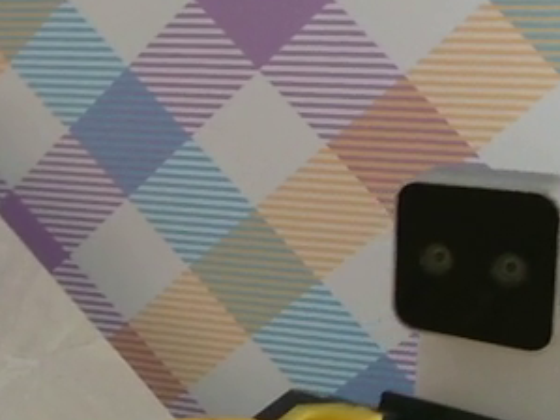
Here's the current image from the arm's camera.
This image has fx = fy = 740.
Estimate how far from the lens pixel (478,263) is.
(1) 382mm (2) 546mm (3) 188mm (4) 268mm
(3)
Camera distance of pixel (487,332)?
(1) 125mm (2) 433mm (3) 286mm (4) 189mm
(4)
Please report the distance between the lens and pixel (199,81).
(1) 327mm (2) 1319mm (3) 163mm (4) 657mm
(4)
